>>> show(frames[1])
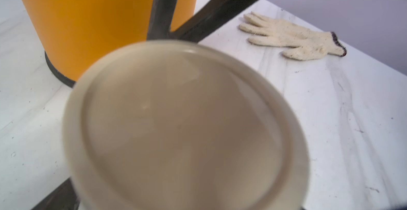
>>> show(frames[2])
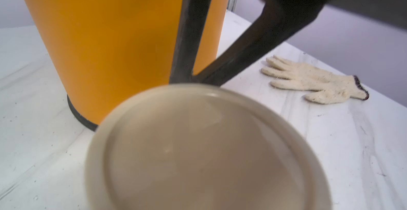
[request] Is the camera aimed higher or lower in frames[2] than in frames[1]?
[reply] higher
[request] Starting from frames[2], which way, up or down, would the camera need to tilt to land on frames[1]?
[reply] down
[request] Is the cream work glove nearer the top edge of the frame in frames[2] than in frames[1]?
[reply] no
